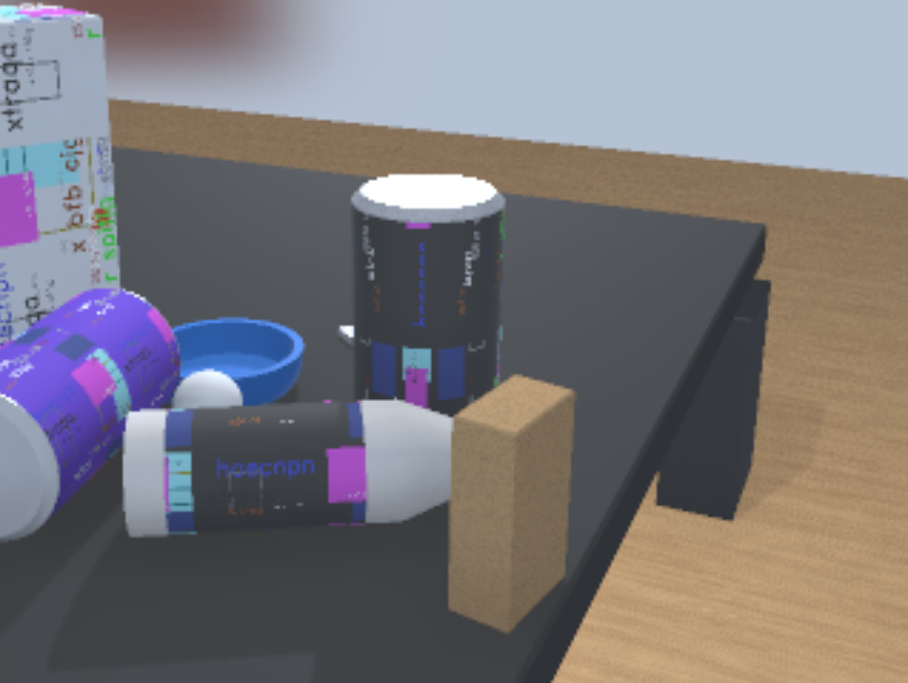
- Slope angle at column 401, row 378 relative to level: 90°
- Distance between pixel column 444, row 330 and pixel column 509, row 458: 0.108 m
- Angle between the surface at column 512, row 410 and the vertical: 90°
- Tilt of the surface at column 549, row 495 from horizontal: 90°
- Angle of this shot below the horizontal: 22°
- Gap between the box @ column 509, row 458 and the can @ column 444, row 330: 0.063 m
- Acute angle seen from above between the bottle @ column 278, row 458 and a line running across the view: 9°
